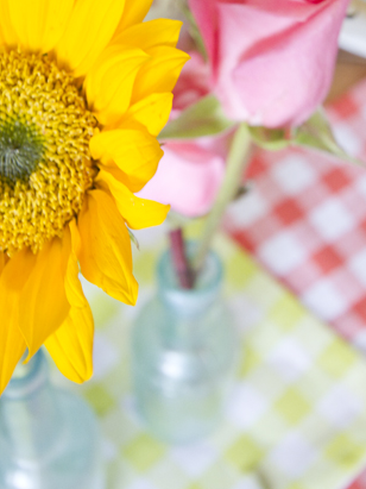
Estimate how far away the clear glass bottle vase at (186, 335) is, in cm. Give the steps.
Opposite edges: (169, 251), (169, 443)
True span ≈ 11.1 cm
Span in the image = 443 − 251 = 192 px
Focal length ≈ 790 px
Distance = focal length × true span ÷ span in the image = 790 × 11.1 ÷ 192 = 45.7 cm
